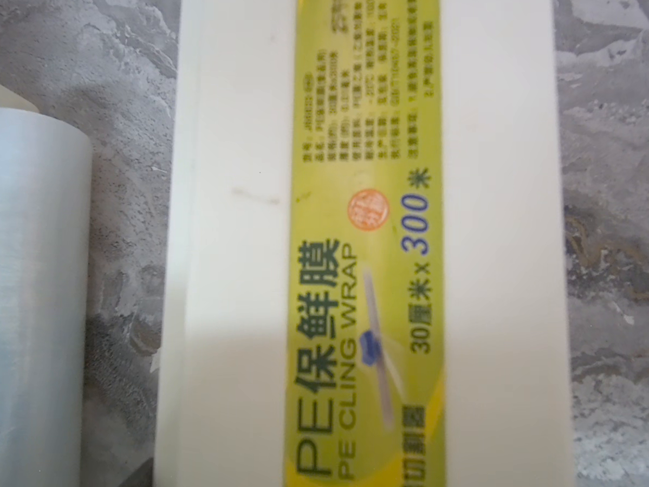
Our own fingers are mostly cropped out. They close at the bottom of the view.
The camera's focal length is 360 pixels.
- To grab the plastic wrap roll, do I steer left or right?
- left
- What's the along-axis gap between the gripper tips and the plastic wrap roll?
- 57 mm
